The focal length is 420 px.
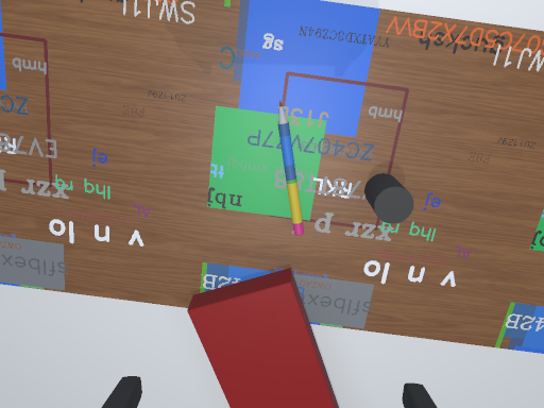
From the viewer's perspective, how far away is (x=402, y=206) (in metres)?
0.314

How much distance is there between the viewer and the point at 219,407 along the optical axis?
431mm

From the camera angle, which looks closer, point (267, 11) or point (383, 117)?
point (267, 11)

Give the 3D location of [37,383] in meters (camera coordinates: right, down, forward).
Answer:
(-0.240, 0.184, 0.428)

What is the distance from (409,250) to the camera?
0.369 m

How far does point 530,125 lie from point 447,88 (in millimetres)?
75

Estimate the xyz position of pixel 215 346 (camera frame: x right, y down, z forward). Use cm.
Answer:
(-5.1, 12.8, 37.4)

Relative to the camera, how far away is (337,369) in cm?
41.2

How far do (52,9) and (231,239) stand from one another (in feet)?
0.748

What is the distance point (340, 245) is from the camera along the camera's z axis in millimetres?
370

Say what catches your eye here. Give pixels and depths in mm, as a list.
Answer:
- cylinder (389, 198): 312 mm
- pen (290, 172): 341 mm
- box (262, 344): 372 mm

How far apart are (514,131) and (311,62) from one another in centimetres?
17.2

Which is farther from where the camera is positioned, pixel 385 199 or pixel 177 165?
pixel 177 165

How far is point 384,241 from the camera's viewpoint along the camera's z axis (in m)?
0.367

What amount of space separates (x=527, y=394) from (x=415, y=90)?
0.324 m

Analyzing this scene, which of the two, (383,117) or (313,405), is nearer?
(383,117)

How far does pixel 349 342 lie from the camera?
1.319ft

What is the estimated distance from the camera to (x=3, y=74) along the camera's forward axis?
0.332 metres
